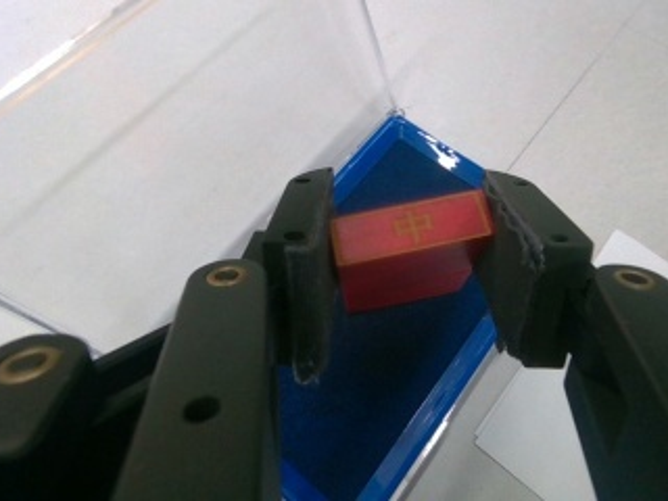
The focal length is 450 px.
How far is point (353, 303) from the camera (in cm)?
11.8
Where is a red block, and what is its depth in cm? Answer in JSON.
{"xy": [408, 245], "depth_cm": 9.9}
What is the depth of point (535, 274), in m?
0.082
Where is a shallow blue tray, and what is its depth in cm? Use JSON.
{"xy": [362, 420], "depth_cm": 14.2}
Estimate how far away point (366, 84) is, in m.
0.211
